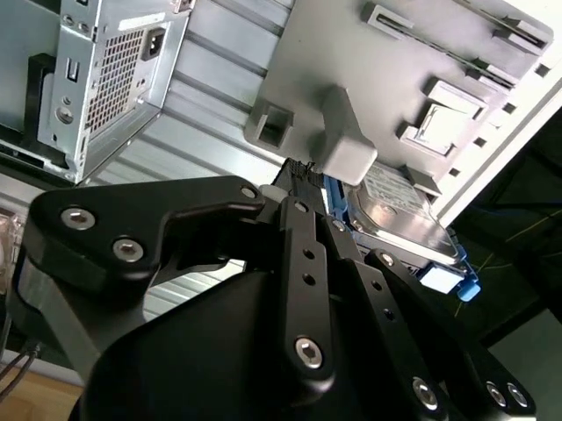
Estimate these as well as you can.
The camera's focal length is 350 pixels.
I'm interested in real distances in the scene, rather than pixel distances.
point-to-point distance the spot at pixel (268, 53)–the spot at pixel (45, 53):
191 mm
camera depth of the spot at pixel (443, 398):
68 mm
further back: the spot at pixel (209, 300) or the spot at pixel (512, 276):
The spot at pixel (512, 276)
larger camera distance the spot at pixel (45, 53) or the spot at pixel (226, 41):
The spot at pixel (226, 41)
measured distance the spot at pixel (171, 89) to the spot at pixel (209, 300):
317 mm
